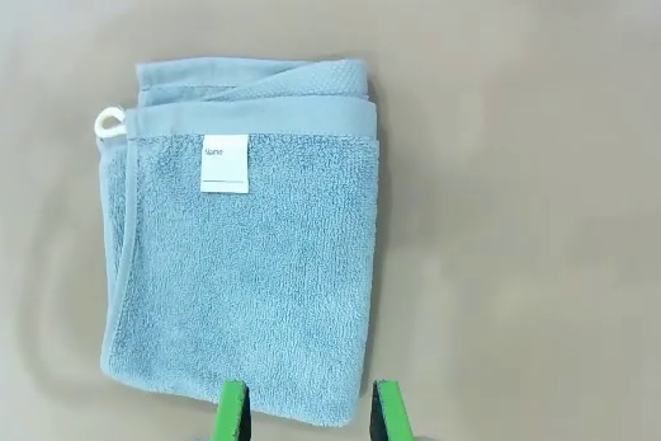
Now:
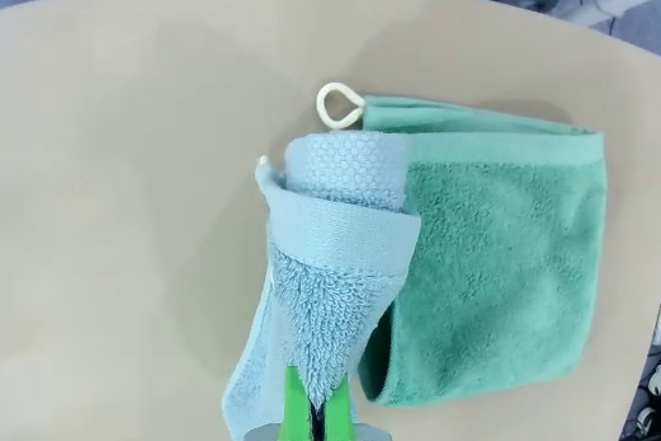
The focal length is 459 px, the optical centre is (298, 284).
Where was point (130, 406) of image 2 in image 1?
[605, 320]
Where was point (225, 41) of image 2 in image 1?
out of view
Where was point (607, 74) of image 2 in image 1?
out of view
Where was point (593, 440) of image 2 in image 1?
out of view
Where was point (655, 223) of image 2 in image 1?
out of view
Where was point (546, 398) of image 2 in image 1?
out of view
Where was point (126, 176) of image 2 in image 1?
out of view
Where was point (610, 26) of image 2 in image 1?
out of view
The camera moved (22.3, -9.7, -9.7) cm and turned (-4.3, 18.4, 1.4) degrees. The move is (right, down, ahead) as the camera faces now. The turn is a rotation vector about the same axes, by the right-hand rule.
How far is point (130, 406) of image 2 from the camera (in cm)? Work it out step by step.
In image 1: (605, 320)
Lens distortion: too large to triangulate
Depth by eye ≈ 34.0 cm
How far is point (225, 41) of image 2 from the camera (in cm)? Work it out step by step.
In image 1: out of view, so can't triangulate
Depth by eye ≈ 27.1 cm
